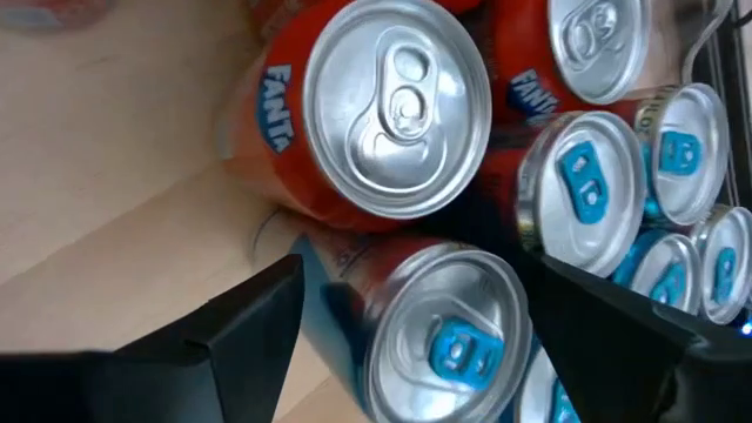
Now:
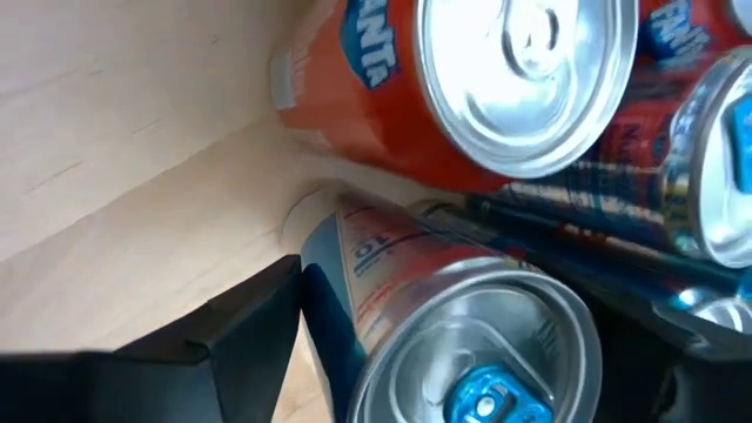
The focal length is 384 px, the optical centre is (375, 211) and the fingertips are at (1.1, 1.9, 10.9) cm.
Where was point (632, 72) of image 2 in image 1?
[492, 131]
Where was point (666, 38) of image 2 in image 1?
[526, 99]
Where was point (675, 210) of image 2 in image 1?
[531, 240]
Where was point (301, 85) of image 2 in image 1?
[234, 143]
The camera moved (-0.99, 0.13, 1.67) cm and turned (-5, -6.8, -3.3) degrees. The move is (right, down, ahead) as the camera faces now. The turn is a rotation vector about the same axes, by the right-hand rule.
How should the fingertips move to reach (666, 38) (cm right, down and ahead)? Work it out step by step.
Same point in image 1: (526, 99)
Lens distortion: small
Without the rotation = (526, 99) rotated by (5, 6.8, 3.3) degrees = (595, 65)
Parallax in x = 595 - 666 = -71 px
Pixels from centre = 595 - 375 = 220 px
Depth = (focal length * move right - pixels from centre * move ahead) / parallax = (384 * (-0.99) - 220 * 1.67) / (-71) = (-380.16 - 367.4) / (-71) = -747.56 / (-71) = 10.5 cm
Right of the camera ≈ 8.1 cm
Down from the camera ≈ -4.8 cm
Offset = (right, down, depth) - fingertips = (8.1, -4.8, 10.5) - (1.1, 1.9, 10.9) = (7.0, -6.7, -0.4) cm
Would closing now pinch that exact spot? no
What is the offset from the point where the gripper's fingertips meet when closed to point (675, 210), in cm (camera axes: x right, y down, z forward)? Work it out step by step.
Same point in image 1: (531, 240)
Lens distortion: small
Without the rotation = (531, 240) rotated by (5, 6.8, 3.3) degrees = (585, 218)
Parallax in x = 585 - 675 = -90 px
Pixels from centre = 585 - 375 = 210 px
Depth = (focal length * move right - pixels from centre * move ahead) / parallax = (384 * (-0.99) - 210 * 1.67) / (-90) = (-380.16 - 350.7) / (-90) = -730.86 / (-90) = 8.1 cm
Right of the camera = (x - centre x) * depth / focal length = (675 - 375) * 8.1 / 384 = 6.3 cm
Down from the camera = (y - centre y) * depth / focal length = (210 - 211) * 8.1 / 384 = 0.0 cm
Offset = (right, down, depth) - fingertips = (6.3, 0.0, 8.1) - (1.1, 1.9, 10.9) = (5.2, -1.9, -2.8) cm
Would closing now pinch that exact spot? no
